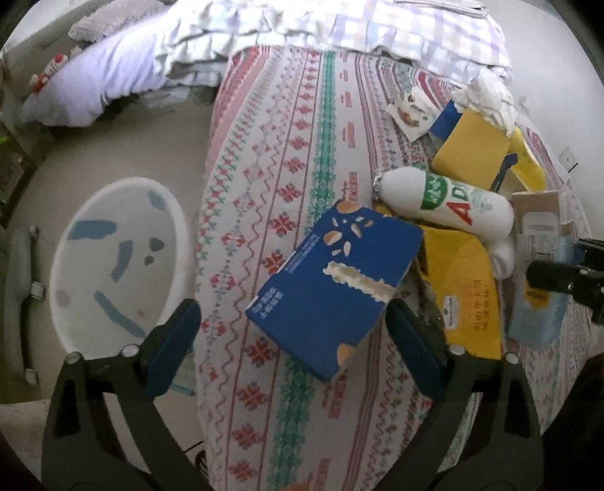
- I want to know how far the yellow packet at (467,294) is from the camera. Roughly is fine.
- The distance between the lens and the yellow packet at (467,294) is 12 cm.
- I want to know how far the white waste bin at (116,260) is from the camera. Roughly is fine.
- The distance between the lens and the white waste bin at (116,260) is 24 cm.
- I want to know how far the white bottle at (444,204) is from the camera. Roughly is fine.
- The distance between the lens and the white bottle at (444,204) is 13 cm.
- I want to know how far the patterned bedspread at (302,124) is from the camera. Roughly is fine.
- The distance between the lens and the patterned bedspread at (302,124) is 21 cm.
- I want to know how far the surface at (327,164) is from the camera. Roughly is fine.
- The distance between the lens and the surface at (327,164) is 18 cm.
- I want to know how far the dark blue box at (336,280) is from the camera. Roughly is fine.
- The distance between the lens and the dark blue box at (336,280) is 11 cm.
